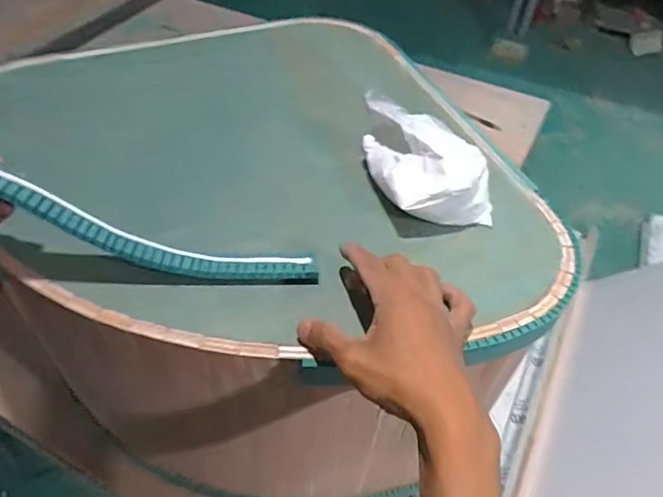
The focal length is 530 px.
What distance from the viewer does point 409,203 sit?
46.5cm

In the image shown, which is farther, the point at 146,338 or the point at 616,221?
the point at 616,221

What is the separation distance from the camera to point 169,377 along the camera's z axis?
0.447 meters

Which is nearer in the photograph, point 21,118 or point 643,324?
point 21,118

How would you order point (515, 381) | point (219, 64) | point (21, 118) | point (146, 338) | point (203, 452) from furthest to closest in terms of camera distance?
point (515, 381) > point (219, 64) > point (21, 118) > point (203, 452) > point (146, 338)

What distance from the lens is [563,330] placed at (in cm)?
172.1

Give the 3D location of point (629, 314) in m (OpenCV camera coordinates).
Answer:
(1.019, 0.229, 1.851)

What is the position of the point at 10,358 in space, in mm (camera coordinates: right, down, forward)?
(-498, 171, 804)

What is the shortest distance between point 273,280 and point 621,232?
201.8cm

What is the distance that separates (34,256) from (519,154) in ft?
3.527

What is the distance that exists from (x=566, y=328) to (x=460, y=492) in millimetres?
1587

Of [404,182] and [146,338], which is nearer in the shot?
[146,338]

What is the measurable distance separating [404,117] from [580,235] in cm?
184.9

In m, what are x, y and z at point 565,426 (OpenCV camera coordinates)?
(0.868, 0.661, 1.986)

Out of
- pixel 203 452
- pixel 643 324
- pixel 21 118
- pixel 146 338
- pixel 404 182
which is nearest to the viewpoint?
pixel 146 338

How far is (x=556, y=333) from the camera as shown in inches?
67.24

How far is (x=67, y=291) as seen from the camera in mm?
433

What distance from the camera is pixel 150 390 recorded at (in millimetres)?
479

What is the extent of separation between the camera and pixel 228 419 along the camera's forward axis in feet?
1.596

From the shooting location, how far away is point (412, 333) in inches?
13.53

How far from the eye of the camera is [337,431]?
1.694 ft

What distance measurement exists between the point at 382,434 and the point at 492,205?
24.6 centimetres

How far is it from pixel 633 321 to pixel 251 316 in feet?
5.843
